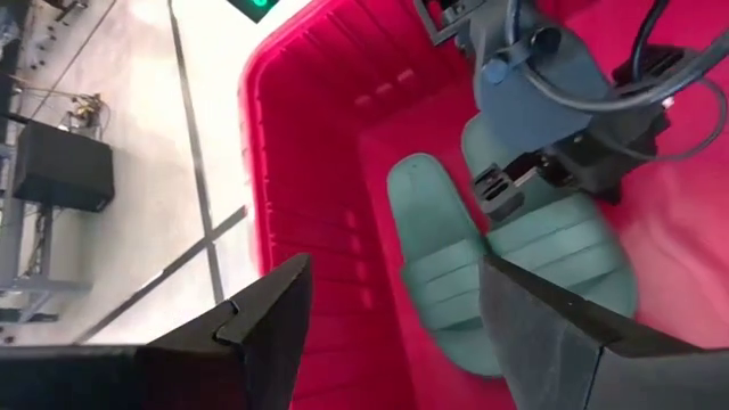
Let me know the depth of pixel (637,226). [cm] ~33.6 centimetres
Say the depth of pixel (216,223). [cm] ~212.3 centimetres
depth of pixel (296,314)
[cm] ~8.6 centimetres
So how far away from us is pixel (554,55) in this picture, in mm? ~196 millimetres
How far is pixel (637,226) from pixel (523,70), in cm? ~23.5 centimetres
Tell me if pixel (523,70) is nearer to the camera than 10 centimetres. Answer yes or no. No
